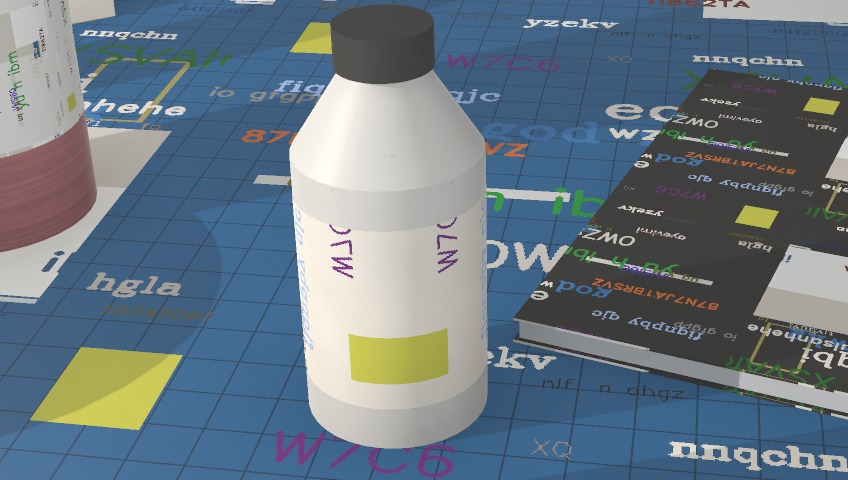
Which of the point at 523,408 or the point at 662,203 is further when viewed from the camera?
the point at 662,203

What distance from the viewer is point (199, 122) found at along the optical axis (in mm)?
680

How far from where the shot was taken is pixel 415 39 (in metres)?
0.410

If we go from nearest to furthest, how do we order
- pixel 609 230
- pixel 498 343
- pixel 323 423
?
1. pixel 323 423
2. pixel 498 343
3. pixel 609 230

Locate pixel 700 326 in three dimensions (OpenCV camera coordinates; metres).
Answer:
(0.094, 0.030, 0.495)

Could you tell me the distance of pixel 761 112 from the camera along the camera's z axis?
0.649m

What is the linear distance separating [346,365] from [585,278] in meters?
0.117

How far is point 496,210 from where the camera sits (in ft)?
1.952

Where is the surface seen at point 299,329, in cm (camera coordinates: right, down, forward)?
(-4.5, 3.2, 51.9)

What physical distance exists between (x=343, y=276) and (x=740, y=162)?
0.239 m

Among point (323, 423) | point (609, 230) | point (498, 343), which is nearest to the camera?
point (323, 423)

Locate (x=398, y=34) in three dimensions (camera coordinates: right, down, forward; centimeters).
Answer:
(-0.7, -5.8, 41.0)

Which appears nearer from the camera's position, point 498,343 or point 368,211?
point 368,211

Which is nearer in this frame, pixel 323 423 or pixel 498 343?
pixel 323 423

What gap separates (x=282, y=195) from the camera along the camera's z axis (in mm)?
612

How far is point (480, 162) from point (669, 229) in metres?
0.150

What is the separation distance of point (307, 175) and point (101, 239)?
0.187 m

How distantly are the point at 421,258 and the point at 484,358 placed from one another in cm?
5.6

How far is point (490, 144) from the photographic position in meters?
0.651

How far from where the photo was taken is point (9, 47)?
0.543m

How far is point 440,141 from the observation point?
41.9cm

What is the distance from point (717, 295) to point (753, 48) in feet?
0.873

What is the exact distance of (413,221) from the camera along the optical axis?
41.9 centimetres
